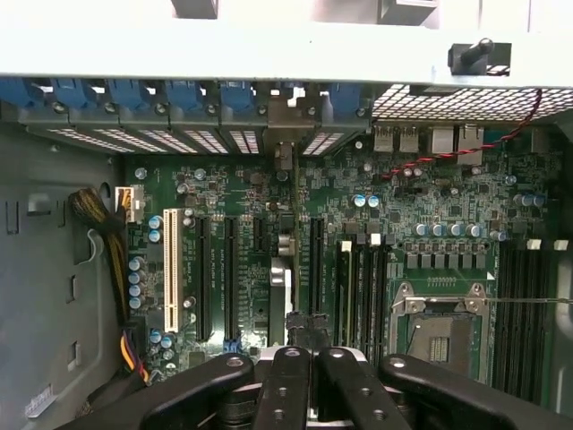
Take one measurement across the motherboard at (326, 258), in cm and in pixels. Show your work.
True size ≈ 27.6 cm
Edge pixels: (129, 256), (500, 260)
Size in the image = √((500 − 129)² + (260 − 256)²) = 371 px
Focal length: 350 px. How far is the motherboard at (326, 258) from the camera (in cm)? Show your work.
Distance from the camera = focal length × true size ÷ size in the image = 350 × 27.6 ÷ 371 = 26.0 cm
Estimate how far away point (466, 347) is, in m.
0.266
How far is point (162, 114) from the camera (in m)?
0.142
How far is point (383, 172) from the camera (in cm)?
25.8
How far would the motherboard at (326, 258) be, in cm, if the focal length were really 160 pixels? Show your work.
Distance from the camera = focal length × true size ÷ size in the image = 160 × 27.6 ÷ 371 = 11.9 cm
